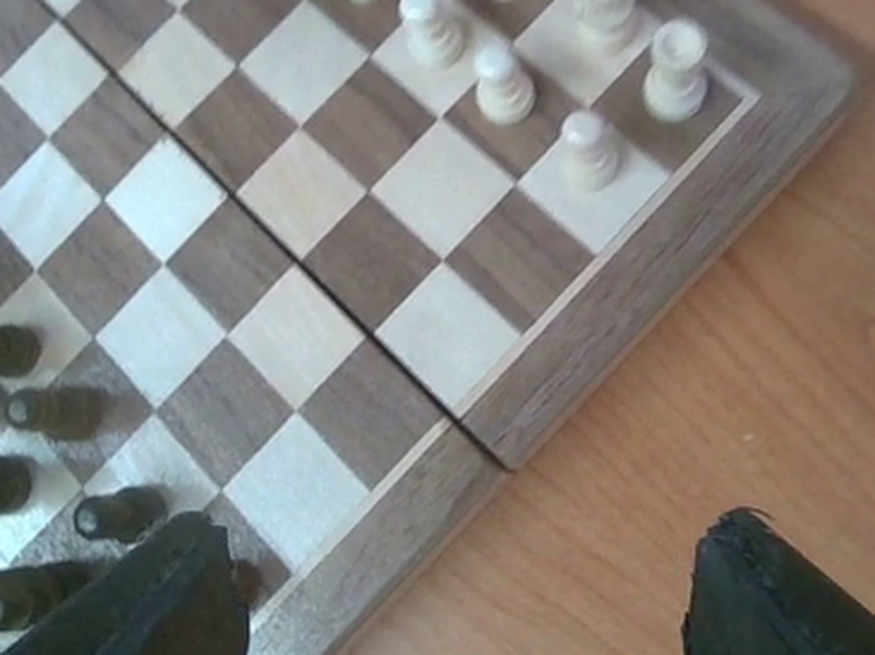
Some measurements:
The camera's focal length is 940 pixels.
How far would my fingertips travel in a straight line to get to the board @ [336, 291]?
Distance is 175 millimetres.
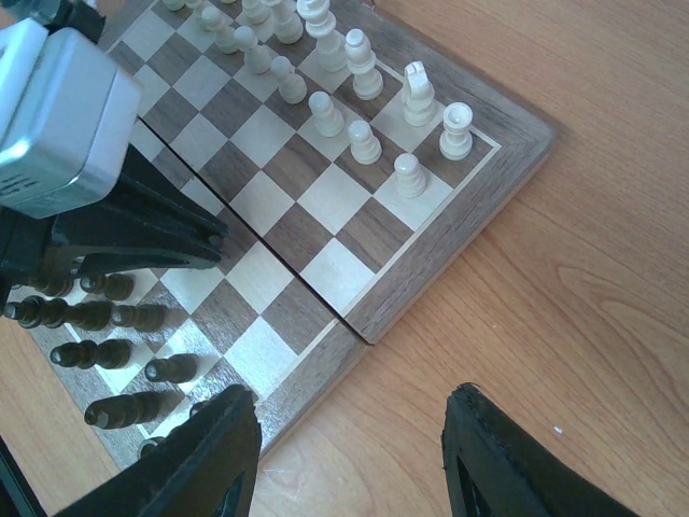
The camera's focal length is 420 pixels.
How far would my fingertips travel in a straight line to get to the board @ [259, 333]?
Distance is 137 millimetres.
